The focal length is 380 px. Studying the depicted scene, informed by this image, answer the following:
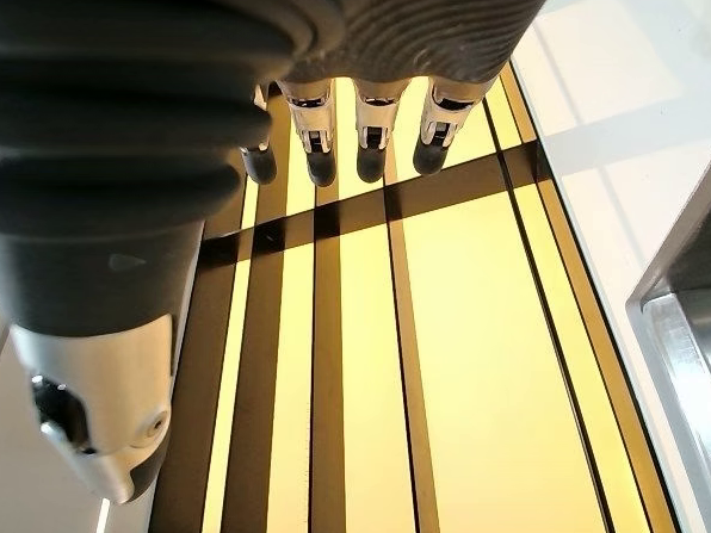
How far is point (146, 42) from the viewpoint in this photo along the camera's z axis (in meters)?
0.054

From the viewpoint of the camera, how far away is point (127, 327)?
67mm

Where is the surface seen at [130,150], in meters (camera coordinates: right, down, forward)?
(-0.036, -0.019, 0.059)

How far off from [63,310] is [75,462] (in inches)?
1.31

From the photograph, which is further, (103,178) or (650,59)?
(650,59)

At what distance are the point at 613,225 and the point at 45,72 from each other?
2.373 feet

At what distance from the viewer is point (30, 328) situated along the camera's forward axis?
6.2 cm

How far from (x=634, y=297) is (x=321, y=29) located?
0.532 meters

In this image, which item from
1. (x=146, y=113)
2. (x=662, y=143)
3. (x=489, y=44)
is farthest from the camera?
(x=662, y=143)

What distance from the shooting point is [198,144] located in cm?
6.5

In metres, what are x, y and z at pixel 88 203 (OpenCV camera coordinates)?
(-0.042, -0.010, 0.057)

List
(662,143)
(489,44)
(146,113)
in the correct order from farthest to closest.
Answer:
(662,143), (489,44), (146,113)

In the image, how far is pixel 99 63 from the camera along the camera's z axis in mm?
54

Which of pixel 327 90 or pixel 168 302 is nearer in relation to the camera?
pixel 168 302

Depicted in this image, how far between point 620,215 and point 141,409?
2.345 ft

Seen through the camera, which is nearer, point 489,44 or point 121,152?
point 121,152

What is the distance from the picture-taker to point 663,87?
0.643m

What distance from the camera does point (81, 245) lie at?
58 millimetres

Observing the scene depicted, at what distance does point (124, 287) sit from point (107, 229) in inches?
0.45

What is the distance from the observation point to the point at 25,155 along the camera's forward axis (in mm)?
53

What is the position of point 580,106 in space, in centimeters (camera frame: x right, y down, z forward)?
(39.7, -28.2, 72.0)

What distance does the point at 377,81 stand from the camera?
10.3 cm

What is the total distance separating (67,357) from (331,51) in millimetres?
85
